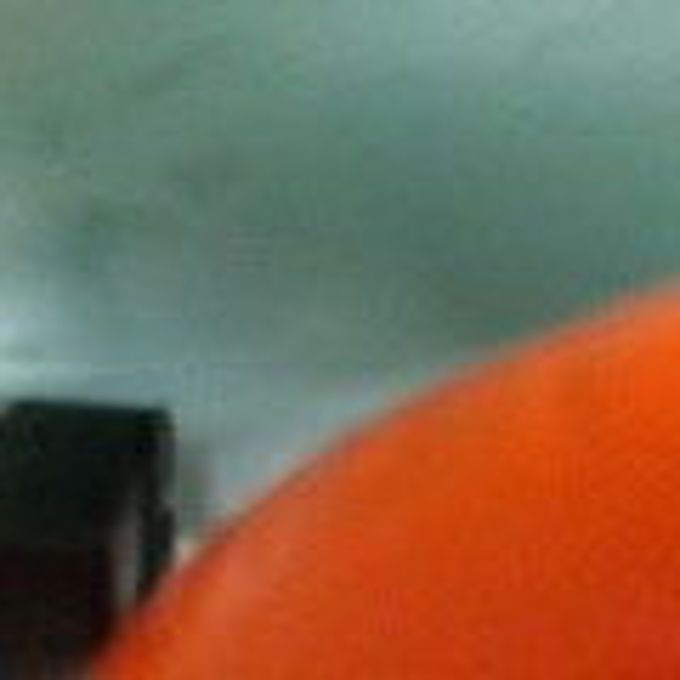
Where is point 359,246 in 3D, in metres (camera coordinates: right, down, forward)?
(-0.001, -0.009, 0.064)

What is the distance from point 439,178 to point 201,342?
21mm

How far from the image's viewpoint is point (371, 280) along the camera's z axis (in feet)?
0.211

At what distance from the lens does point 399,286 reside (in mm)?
64

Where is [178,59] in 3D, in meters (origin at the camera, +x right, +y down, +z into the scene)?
(-0.013, -0.021, 0.060)

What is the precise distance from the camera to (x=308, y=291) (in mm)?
64

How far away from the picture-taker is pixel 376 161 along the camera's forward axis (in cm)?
6.3

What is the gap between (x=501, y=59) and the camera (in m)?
0.062

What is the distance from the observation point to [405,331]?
65mm

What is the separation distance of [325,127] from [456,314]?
0.017 meters

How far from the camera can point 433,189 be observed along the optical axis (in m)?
0.063

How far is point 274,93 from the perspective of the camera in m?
0.062

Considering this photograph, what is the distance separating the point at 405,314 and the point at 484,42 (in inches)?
0.79

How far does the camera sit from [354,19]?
60 mm

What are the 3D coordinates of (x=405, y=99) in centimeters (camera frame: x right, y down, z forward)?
(0.3, -1.9, 6.2)
